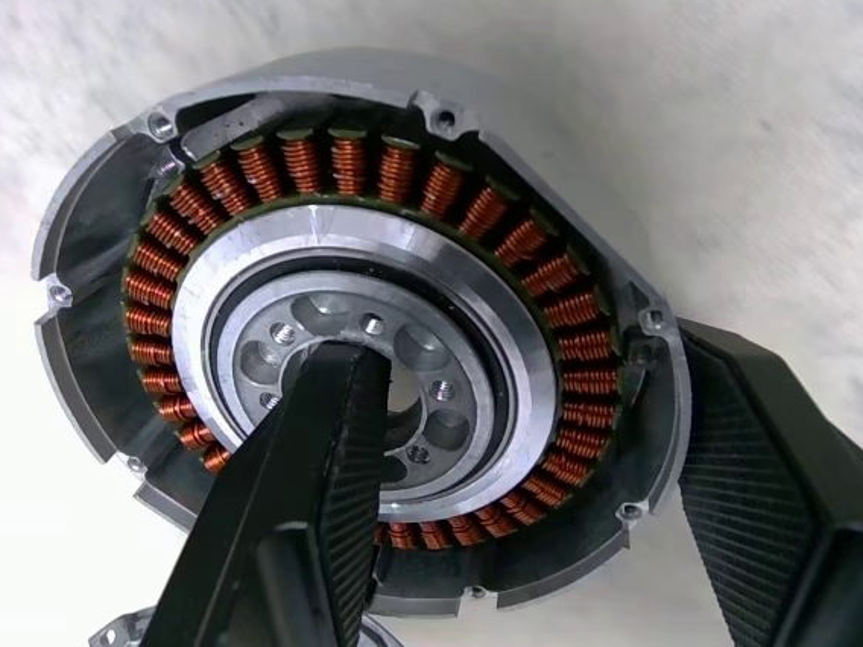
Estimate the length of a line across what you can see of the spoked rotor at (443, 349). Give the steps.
Real size ≈ 7.2 cm
Endpoints: (144, 223), (615, 421)
Apparent size = √((615 − 144)² + (421 − 223)²) = 511 px
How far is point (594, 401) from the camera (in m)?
0.084
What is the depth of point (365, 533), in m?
0.079
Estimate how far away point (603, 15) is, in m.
0.084
